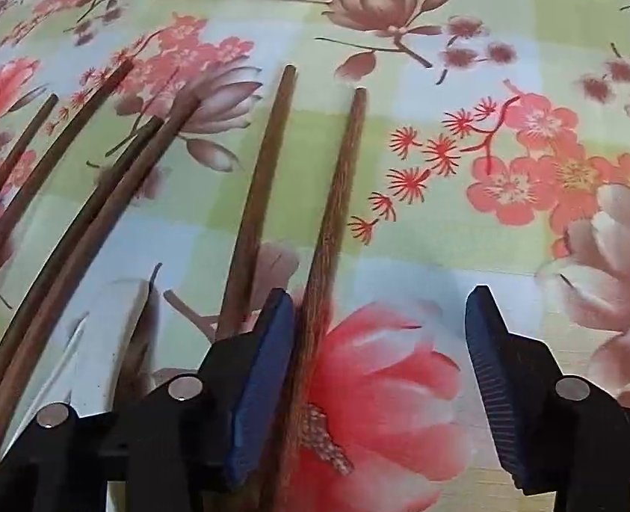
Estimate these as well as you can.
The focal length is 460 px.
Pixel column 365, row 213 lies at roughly 148mm from the camera.
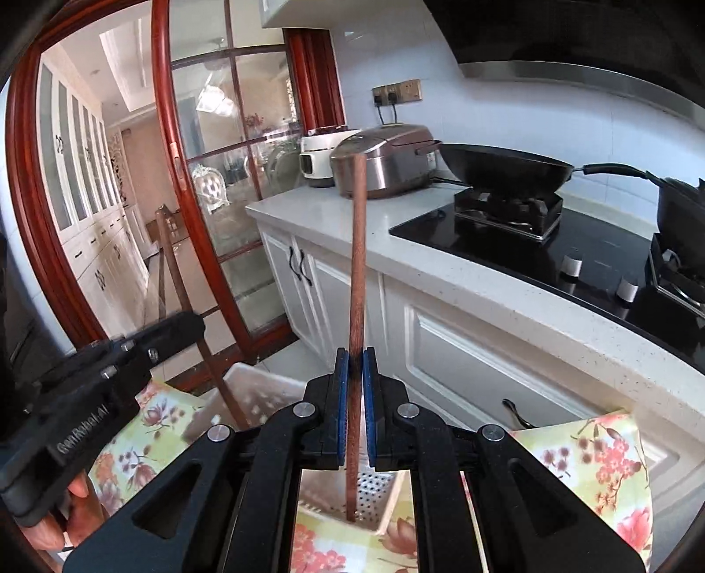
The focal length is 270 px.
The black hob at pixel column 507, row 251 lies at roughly 399mm from the camera.
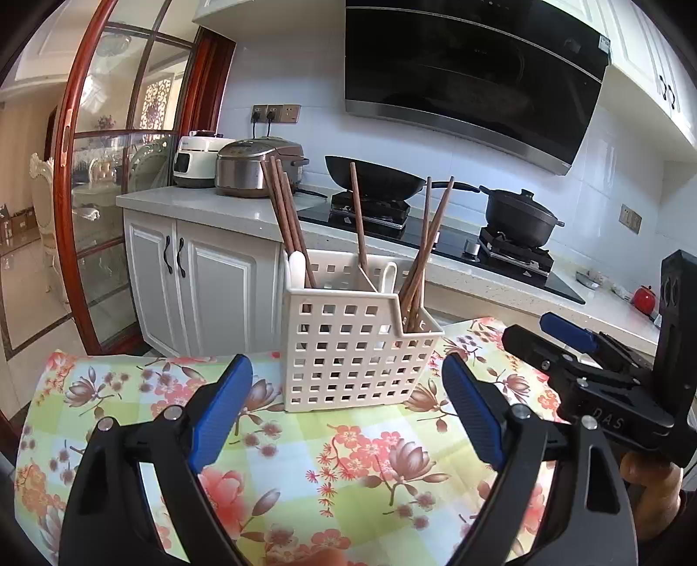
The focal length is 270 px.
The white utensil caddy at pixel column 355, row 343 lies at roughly 219mm from the camera.
